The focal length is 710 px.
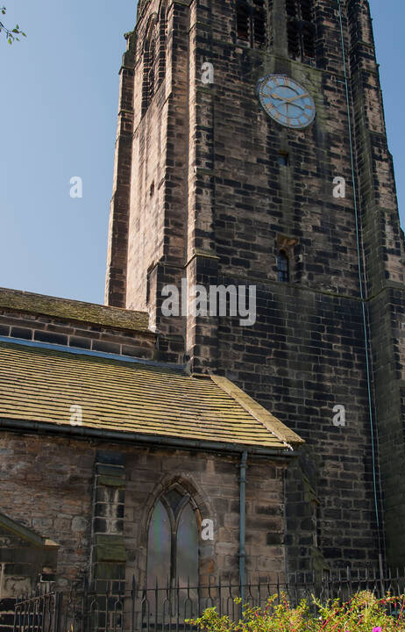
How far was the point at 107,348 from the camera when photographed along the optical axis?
1897 centimetres

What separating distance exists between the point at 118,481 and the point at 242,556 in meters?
2.99

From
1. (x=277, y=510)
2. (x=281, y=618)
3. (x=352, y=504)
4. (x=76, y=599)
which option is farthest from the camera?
(x=352, y=504)

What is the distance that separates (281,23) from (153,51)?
513 cm

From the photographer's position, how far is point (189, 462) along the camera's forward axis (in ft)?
46.8

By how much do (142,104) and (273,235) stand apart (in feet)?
28.4

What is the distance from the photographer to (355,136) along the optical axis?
23.7 m

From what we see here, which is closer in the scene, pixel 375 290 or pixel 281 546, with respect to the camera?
pixel 281 546

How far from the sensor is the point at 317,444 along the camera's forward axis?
19.0m

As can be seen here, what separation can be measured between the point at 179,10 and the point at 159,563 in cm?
1731

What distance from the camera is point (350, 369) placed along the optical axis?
20293 millimetres

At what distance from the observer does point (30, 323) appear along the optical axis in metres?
18.4

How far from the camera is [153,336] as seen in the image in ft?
63.2

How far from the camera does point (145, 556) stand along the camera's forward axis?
1356 cm

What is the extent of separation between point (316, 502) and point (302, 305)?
6007 mm

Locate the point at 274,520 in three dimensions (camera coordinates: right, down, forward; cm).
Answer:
(151, 427, 1456)

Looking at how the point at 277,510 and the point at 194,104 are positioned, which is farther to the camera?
the point at 194,104

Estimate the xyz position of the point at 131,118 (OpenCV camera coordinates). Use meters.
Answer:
(-2.76, -7.65, 27.75)

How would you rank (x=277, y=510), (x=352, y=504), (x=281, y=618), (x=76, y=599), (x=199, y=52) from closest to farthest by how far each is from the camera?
(x=281, y=618) → (x=76, y=599) → (x=277, y=510) → (x=352, y=504) → (x=199, y=52)

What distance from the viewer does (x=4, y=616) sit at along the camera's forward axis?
34.2ft

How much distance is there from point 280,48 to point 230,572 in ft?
57.0

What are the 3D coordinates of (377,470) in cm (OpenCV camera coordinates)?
(487, 431, 1949)

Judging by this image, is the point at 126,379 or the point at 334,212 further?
the point at 334,212
